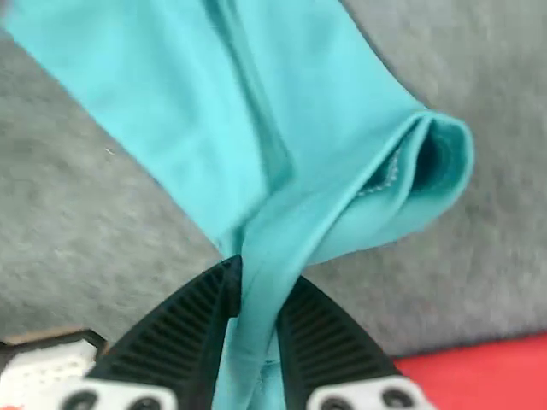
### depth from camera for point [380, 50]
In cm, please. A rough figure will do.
It's roughly 21 centimeters from the lens.

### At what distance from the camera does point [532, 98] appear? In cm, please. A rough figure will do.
It's roughly 22 centimeters from the lens.

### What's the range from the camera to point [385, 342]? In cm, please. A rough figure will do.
About 28 centimeters from the camera.

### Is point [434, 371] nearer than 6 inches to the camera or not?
No

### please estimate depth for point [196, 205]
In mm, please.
Around 216 millimeters.

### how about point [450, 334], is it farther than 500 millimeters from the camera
No

